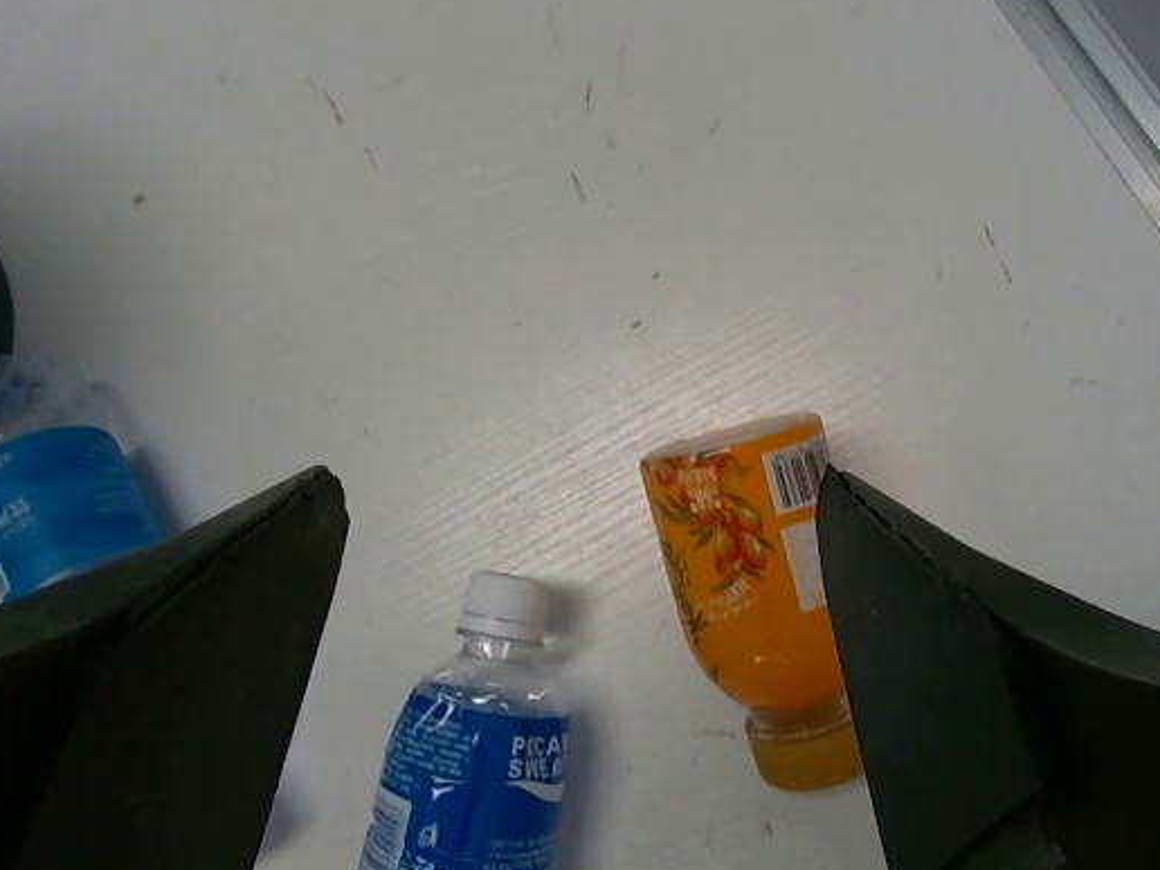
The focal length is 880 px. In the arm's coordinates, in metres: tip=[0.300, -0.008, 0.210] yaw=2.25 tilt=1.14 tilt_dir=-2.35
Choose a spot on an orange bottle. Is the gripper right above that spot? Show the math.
Orange bottle: pixel (749, 569)
Spot straight below the gripper: (700, 545)
Error right in the picture ≈ 0.015 m
Error up in the picture ≈ -0.008 m
Picture right, in the arm's axes = (cos(yaw), sin(yaw)) = (cos(2.25), sin(2.25)) = (-0.628, 0.778)
Picture up, in the arm's axes = (-sin(yaw), cos(yaw)) = (-0.778, -0.628)
Move = error right · picture right + error up · picture up = 0.015 · (-0.628, 0.778) + (-0.008) · (-0.778, -0.628) = (-0.003, 0.017) m
Goal = tip + move = (0.300, -0.008) + (-0.003, 0.017) = (0.297, 0.009) m
Distance to move = √((-0.003)² + 0.017²) = 0.017 m
Lined up (within 0.02 m)? 0.017 < 0.02, so yes
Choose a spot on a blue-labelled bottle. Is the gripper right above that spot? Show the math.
Blue-labelled bottle: pixel (470, 787)
Spot straight below the gripper: (700, 545)
Error right in the picture ≈ -0.077 m
Error up in the picture ≈ -0.076 m
Picture right, in the arm's axes = (cos(yaw), sin(yaw)) = (cos(2.25), sin(2.25)) = (-0.628, 0.778)
Picture up, in the arm's axes = (-sin(yaw), cos(yaw)) = (-0.778, -0.628)
Move = error right · picture right + error up · picture up = -0.077 · (-0.628, 0.778) + (-0.076) · (-0.778, -0.628) = (0.107, -0.012) m
Goal = tip + move = (0.300, -0.008) + (0.107, -0.012) = (0.407, -0.020) m
Distance to move = √(0.107² + (-0.012)²) = 0.108 m
Lined up (within 0.02 m)? 0.108 ≥ 0.02, so no
